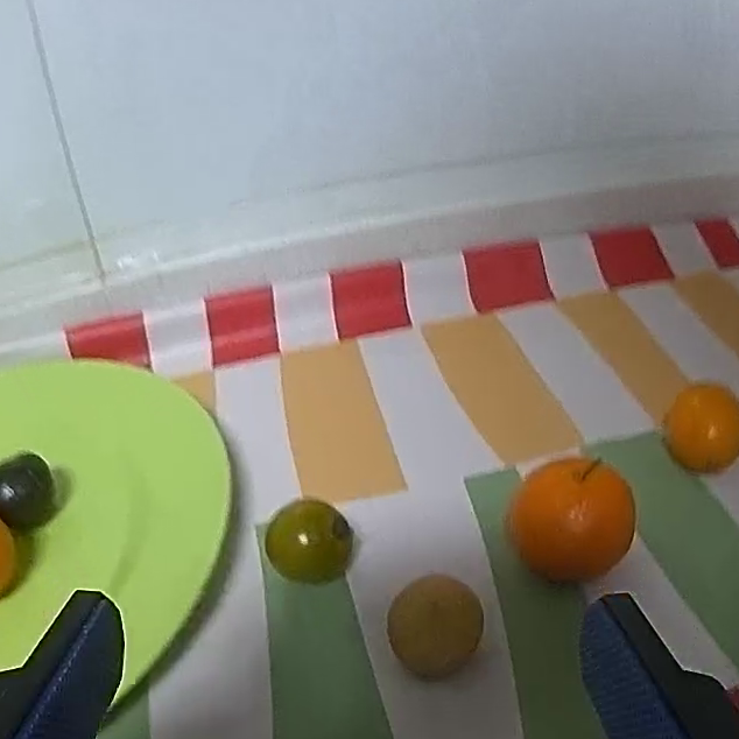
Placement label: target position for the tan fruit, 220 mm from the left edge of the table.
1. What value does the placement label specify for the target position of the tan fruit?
220 mm
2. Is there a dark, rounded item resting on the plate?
Yes, there is.
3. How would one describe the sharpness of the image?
The image is somewhat soft, with fine details appearing slightly smeared.
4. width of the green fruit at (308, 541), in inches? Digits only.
1.1
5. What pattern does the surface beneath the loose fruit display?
Multicoloured stripes and blocks
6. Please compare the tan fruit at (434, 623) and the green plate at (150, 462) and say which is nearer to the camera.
tan fruit
